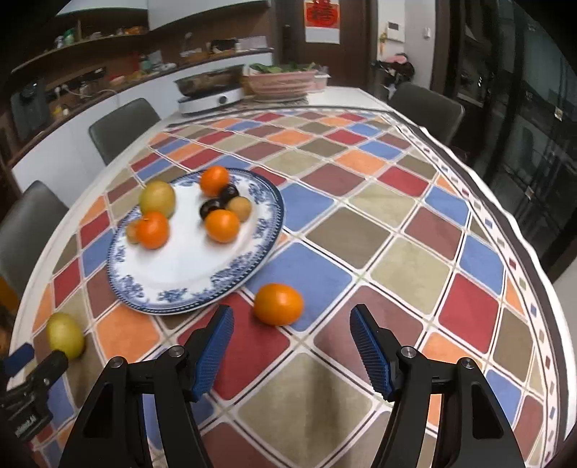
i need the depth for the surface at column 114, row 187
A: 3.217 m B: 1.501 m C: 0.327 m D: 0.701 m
C
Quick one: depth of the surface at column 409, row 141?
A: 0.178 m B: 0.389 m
B
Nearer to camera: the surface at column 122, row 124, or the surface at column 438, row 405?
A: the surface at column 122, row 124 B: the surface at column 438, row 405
B
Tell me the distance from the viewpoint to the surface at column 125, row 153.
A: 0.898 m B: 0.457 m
B
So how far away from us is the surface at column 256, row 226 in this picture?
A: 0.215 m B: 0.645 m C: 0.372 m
A
